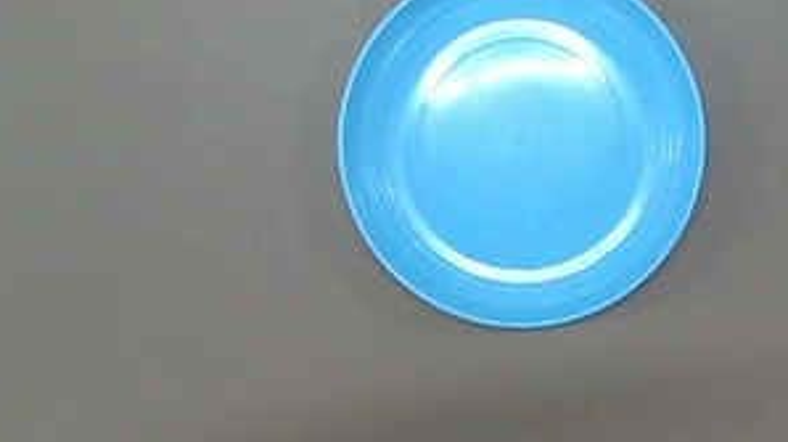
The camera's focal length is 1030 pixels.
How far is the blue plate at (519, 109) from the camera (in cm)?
55.3
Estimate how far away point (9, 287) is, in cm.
58.7
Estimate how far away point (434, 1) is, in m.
0.545
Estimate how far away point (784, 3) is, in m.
0.560
